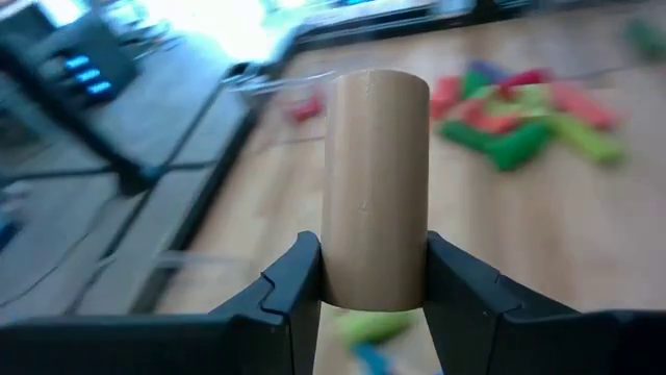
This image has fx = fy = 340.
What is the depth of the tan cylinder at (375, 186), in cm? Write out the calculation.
True size ≈ 5.9 cm
Opposite edges: (371, 309), (380, 70)
Size in the image = √((380 − 371)² + (309 − 70)²) = 239 px
Distance = focal length × true size / size in the image = 340 × 5.9 / 239 = 8.4 cm
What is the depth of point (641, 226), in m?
0.289
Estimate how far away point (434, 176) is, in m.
0.387
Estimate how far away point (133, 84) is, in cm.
314.6
